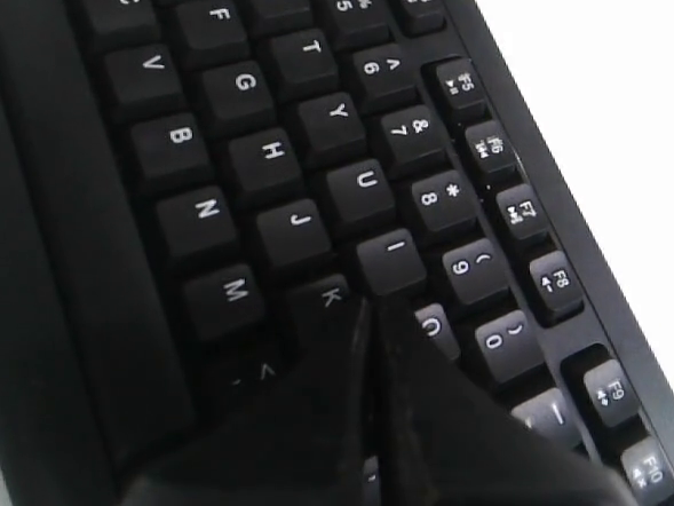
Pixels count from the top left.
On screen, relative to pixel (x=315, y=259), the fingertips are lower.
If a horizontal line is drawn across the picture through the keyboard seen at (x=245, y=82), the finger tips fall below it.
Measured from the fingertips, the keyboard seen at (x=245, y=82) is 7 cm away.
